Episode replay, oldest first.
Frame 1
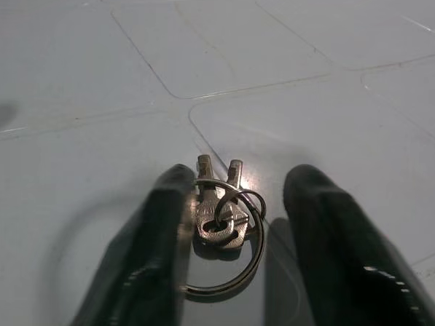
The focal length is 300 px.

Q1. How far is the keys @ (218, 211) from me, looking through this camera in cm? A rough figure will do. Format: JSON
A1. {"answer_cm": 11}

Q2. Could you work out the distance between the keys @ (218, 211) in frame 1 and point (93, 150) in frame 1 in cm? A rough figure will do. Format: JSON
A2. {"answer_cm": 6}

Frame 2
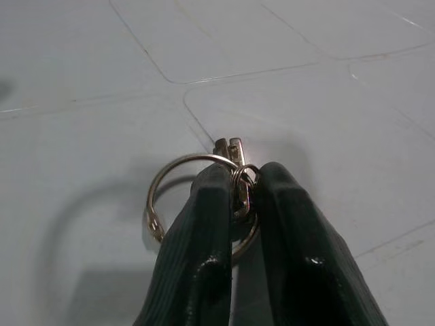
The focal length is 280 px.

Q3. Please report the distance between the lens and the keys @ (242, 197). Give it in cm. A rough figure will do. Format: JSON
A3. {"answer_cm": 11}

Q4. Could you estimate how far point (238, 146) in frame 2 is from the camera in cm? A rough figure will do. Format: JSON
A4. {"answer_cm": 12}

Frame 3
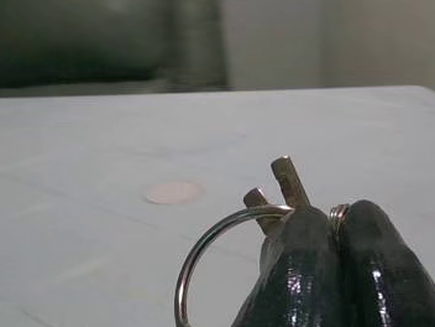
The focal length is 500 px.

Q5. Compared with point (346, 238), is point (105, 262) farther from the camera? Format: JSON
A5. {"answer": true}

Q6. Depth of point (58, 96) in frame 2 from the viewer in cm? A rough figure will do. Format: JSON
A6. {"answer_cm": 13}

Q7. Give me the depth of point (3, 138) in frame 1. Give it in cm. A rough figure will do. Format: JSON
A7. {"answer_cm": 12}

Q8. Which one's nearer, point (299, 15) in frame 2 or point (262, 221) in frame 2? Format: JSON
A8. {"answer": "point (262, 221) in frame 2"}

